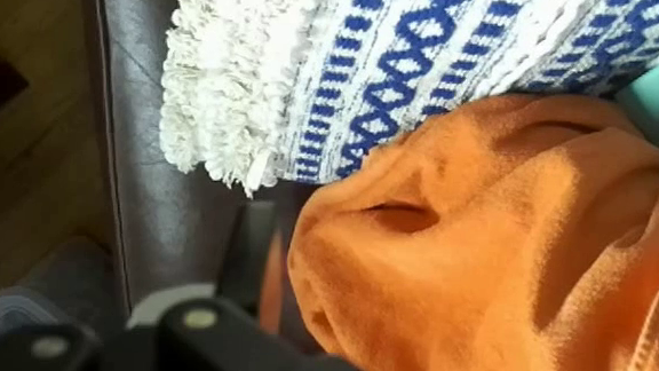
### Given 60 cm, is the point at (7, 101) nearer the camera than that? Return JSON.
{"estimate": false}

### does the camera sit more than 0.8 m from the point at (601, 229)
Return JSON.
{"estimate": false}

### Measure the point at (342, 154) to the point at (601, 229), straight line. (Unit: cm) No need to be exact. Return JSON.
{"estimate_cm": 23}

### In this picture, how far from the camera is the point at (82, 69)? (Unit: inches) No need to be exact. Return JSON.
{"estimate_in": 53}

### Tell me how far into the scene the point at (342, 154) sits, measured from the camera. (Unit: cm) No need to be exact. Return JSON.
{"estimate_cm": 71}

